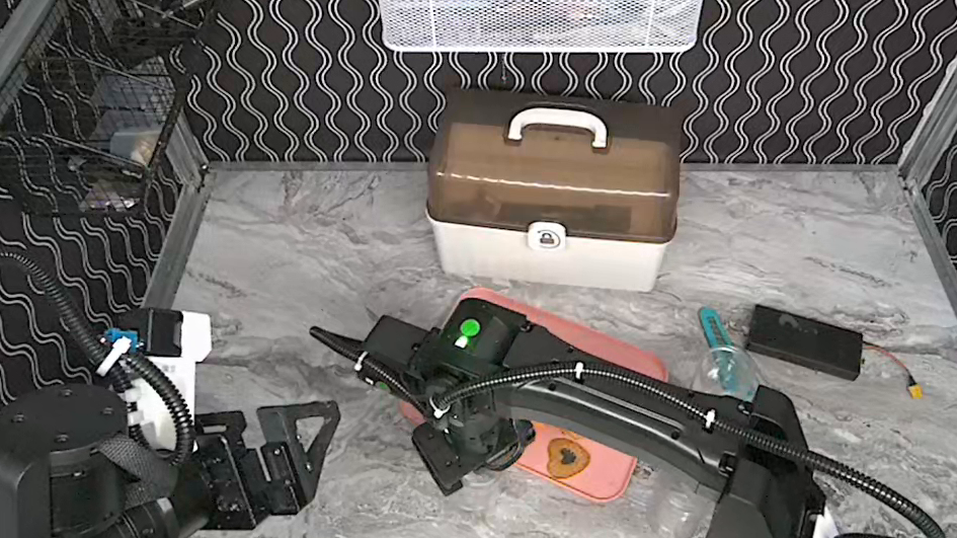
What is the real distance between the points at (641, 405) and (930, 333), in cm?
69.1
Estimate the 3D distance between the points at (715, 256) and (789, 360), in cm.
18.9
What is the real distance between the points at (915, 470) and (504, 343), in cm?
62.9
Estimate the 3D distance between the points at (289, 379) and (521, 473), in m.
0.330
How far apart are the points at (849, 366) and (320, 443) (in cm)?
73.0
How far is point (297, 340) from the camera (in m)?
1.024
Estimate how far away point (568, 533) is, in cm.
86.3
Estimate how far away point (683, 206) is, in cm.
117.3
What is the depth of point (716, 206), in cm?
118.2
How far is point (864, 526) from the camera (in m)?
0.871
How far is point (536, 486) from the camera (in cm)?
89.7
